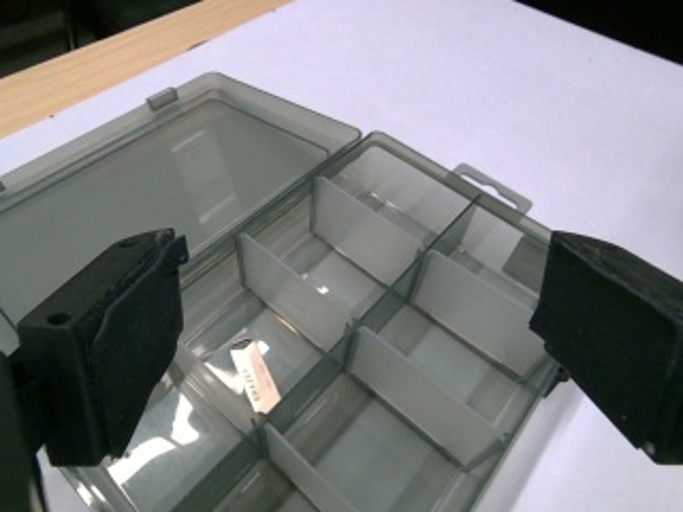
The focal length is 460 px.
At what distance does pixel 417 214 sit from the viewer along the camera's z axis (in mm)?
256

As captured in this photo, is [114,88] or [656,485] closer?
[656,485]

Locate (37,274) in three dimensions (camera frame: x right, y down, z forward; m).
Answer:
(-0.143, 0.009, 0.213)

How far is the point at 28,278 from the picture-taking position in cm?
21.1

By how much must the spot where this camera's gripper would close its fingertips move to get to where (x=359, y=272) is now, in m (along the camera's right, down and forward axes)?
(0.002, 0.006, 0.124)

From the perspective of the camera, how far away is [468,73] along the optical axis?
36.2 cm

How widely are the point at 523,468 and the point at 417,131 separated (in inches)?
8.33

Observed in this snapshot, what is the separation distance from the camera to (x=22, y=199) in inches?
9.47

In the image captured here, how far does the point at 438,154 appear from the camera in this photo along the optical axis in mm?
298

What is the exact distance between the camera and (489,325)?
198mm

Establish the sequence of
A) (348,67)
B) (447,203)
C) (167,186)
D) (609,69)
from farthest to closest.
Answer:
(609,69)
(348,67)
(167,186)
(447,203)

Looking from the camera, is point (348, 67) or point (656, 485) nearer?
point (656, 485)

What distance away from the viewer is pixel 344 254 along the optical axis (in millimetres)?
241

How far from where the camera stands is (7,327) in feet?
0.622

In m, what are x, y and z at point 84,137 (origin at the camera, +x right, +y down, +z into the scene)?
(-0.151, -0.070, 0.267)

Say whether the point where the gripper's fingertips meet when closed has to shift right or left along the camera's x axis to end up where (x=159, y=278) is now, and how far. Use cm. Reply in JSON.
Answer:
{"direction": "left", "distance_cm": 4.3}

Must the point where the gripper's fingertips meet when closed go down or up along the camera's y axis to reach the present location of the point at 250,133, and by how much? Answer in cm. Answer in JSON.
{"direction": "up", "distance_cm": 7.8}

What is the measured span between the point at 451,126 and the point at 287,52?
0.142 meters

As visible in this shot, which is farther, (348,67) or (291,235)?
(348,67)

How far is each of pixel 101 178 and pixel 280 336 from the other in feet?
0.461

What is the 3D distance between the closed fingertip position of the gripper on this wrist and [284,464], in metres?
0.089

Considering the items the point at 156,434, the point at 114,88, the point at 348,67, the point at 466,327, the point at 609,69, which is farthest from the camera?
the point at 609,69

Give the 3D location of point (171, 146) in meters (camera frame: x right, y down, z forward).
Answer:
(-0.102, -0.066, 0.275)

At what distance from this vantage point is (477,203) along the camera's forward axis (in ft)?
0.727

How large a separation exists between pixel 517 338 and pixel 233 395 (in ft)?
0.376

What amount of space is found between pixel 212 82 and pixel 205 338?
18.7cm

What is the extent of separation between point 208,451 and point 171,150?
17.5 centimetres
